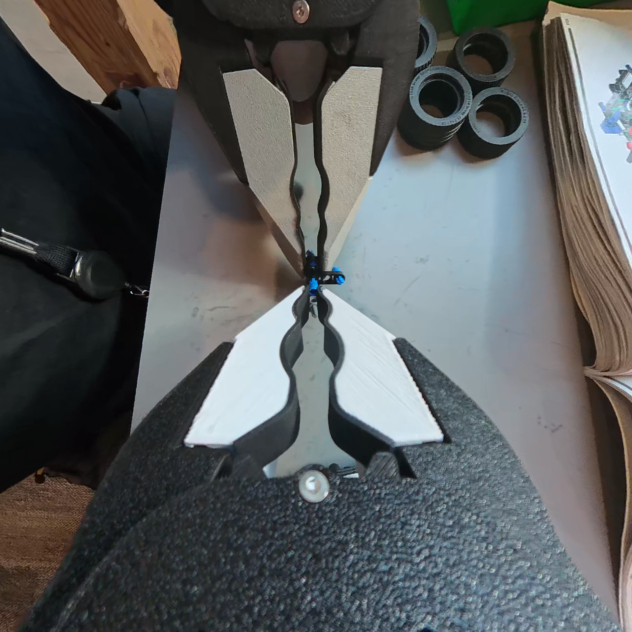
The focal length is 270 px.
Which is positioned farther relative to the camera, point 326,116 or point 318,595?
point 326,116

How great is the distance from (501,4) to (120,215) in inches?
12.00

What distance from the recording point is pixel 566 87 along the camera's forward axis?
0.580 ft

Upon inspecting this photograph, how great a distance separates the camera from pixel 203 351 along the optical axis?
178mm

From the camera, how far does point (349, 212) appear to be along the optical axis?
0.14 meters

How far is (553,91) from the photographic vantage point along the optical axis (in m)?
0.18

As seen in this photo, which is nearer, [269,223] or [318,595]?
[318,595]

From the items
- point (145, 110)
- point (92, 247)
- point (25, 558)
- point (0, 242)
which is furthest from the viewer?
point (25, 558)

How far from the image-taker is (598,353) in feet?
0.56

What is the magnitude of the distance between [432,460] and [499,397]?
6.19 inches

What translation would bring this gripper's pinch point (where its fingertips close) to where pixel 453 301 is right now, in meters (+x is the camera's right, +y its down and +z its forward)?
(0.096, 0.004, 0.032)

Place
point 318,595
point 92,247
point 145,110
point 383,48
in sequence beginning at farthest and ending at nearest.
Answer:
1. point 145,110
2. point 92,247
3. point 383,48
4. point 318,595

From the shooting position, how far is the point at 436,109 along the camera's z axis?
193 millimetres

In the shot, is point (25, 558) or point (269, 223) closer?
point (269, 223)

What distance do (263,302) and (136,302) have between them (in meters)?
0.10

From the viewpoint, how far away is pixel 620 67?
0.18 meters

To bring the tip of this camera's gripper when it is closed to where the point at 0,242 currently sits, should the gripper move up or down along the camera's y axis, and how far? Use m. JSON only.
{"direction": "up", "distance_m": 0.022}

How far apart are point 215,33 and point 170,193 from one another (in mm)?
111

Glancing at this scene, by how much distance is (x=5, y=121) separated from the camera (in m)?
0.14

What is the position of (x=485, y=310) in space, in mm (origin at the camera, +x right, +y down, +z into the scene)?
(118, -4, 184)

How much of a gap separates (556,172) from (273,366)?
0.790 feet

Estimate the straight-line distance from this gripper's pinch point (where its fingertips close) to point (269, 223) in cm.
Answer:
4.5

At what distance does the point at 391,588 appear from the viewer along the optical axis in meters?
0.04

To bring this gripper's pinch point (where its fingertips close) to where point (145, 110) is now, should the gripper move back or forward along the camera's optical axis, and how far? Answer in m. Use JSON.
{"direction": "forward", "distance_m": 0.144}

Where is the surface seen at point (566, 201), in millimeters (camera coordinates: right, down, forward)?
(172, -79, 182)

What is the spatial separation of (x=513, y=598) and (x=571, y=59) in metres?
0.28

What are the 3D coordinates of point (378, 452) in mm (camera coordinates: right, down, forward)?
(14, 31, 60)
